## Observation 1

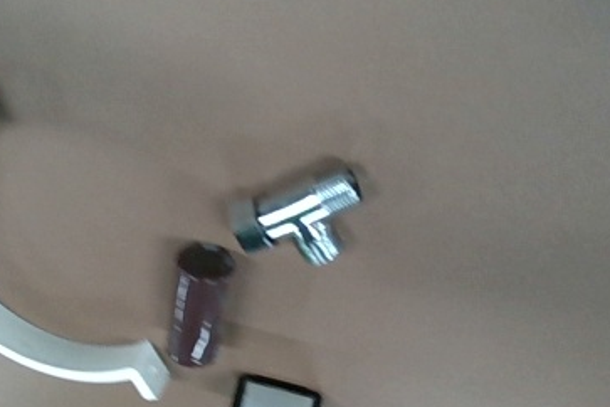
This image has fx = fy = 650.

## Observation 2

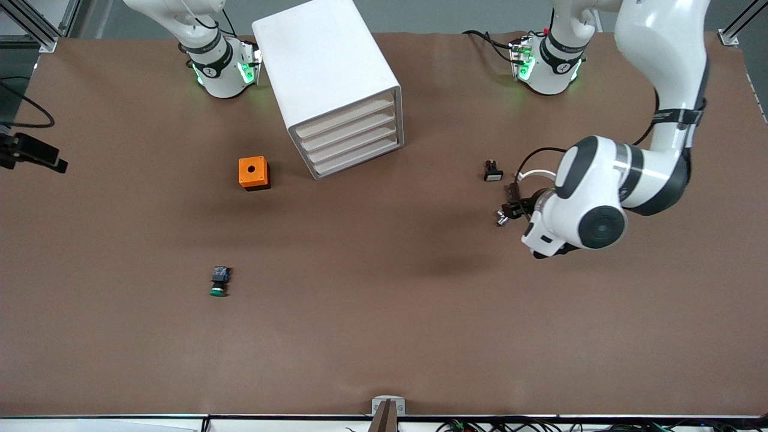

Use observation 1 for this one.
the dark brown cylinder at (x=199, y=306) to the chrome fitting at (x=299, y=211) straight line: 0.071 meters
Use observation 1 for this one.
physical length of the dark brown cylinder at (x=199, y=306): 0.066 meters
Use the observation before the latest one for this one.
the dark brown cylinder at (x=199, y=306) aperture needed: 0.023 meters
